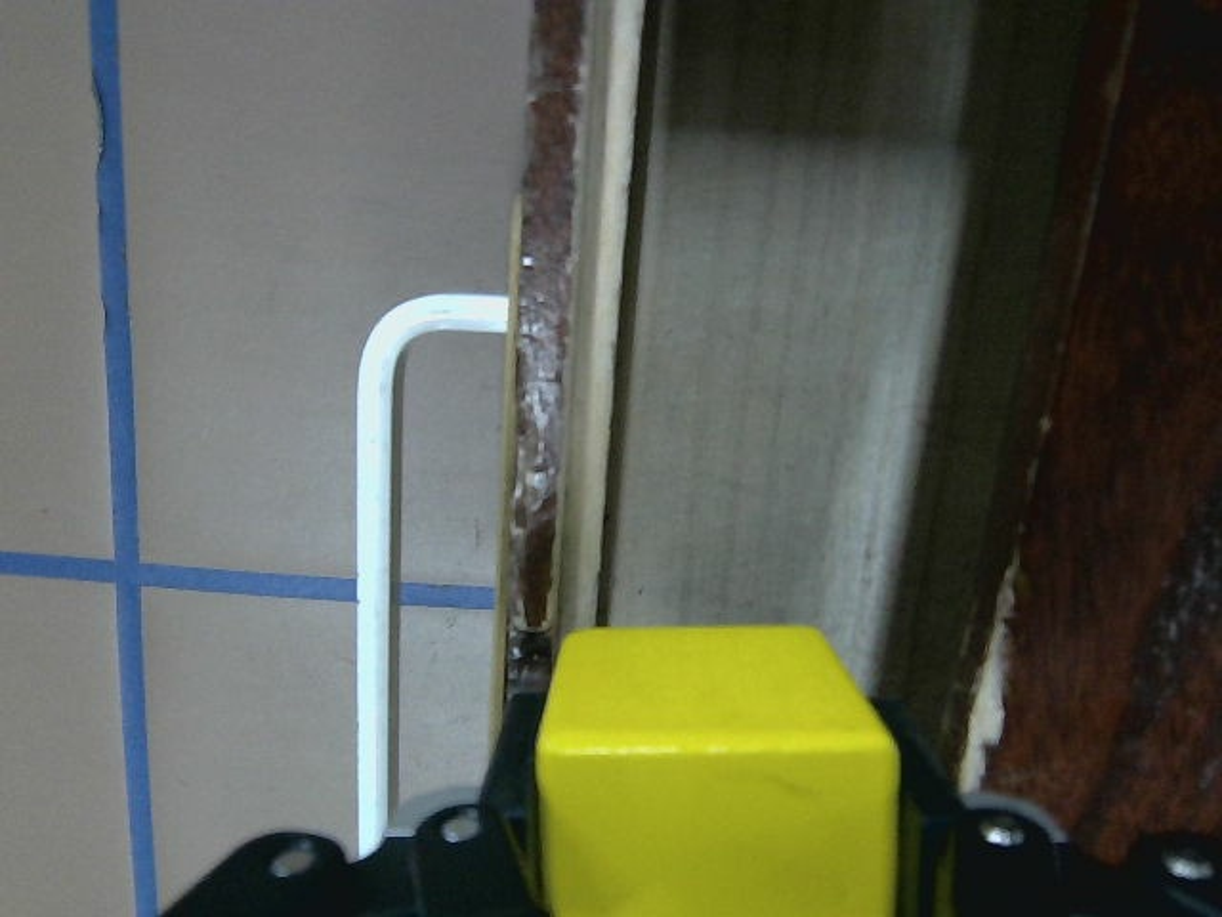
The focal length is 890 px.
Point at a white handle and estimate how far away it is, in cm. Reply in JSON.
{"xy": [447, 310], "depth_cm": 18.1}
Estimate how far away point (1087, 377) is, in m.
0.140
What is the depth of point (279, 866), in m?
0.097
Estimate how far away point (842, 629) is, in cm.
23.5
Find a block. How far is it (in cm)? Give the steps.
Location: (718, 768)
Opposite edges: (537, 771), (898, 771)
Span in pixels = 898 − 537 = 361 px
Actual span ≈ 5.1 cm
Depth = focal length × actual span / span in pixels = 890 × 5.1 / 361 = 12.6 cm
